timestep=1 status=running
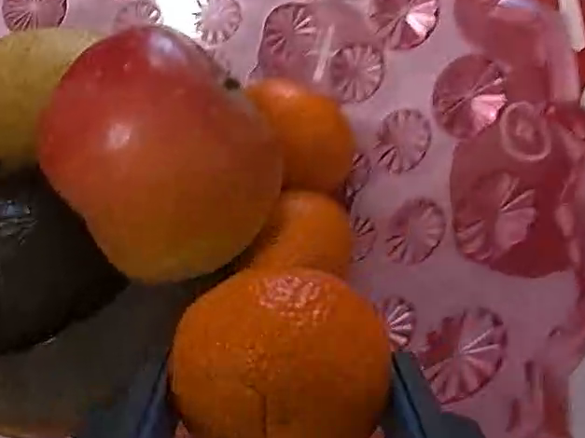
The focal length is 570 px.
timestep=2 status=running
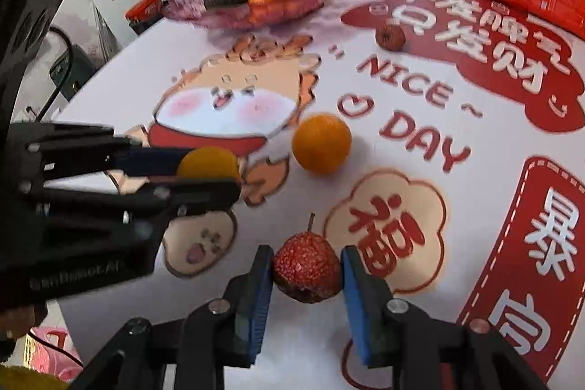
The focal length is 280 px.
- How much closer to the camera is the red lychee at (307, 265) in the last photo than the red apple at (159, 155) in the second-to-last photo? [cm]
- 2.4 centimetres
